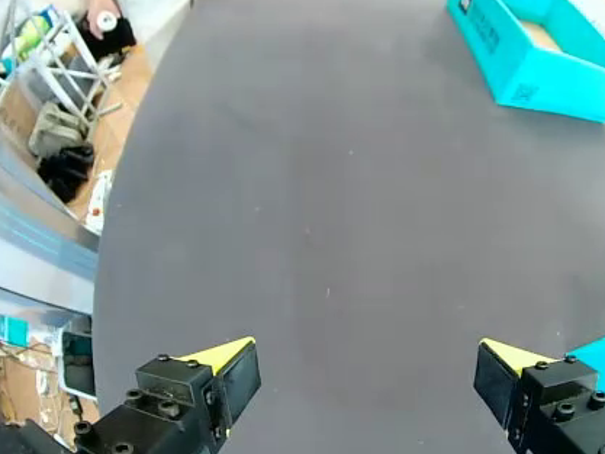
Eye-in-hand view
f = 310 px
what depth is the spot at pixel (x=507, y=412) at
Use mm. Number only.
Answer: 65
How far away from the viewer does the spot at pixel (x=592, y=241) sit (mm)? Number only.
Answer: 303
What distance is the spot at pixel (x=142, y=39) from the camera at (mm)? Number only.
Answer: 725
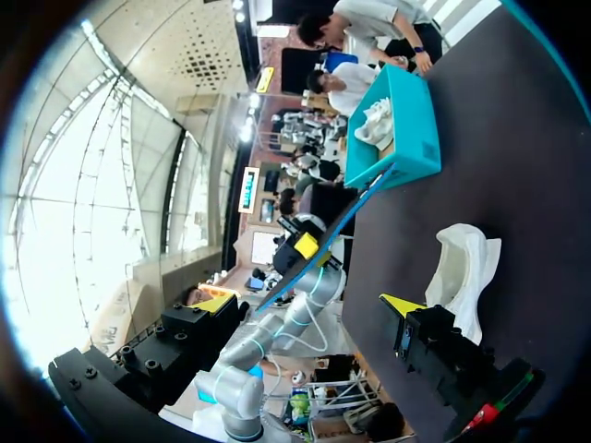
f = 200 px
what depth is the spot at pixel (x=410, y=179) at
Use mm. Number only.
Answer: 485
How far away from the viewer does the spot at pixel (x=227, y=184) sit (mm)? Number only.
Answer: 7155
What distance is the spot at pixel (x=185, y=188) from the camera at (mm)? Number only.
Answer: 5416
